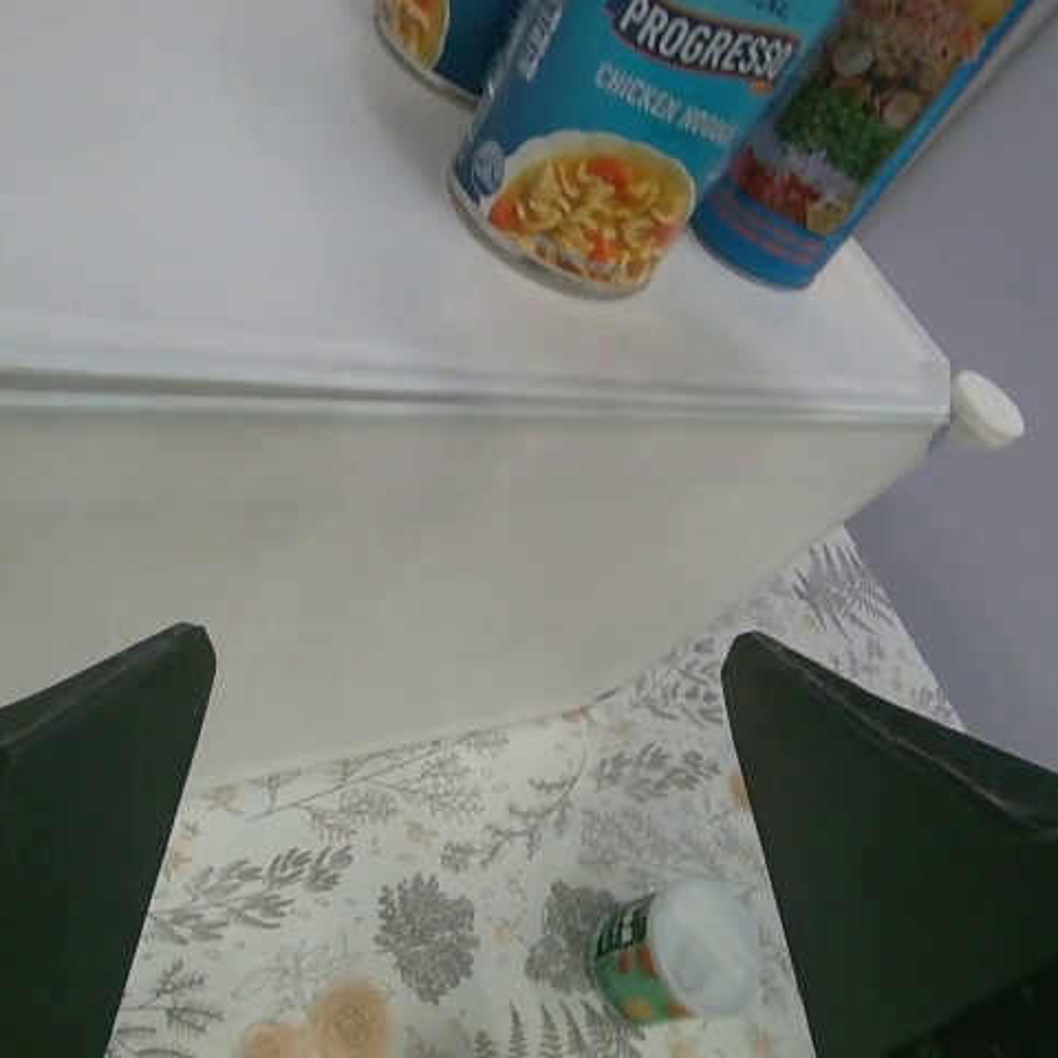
**Question:** If the soup can at (446, 42) and the small green-labelled can at (677, 948) swapped places, would the soup can at (446, 42) end up farther left in the picture?
**Answer:** no

**Question:** If the small green-labelled can at (677, 948) were turned to face the soup can at (446, 42), would it be facing to the right or left in the photo?
**Answer:** left

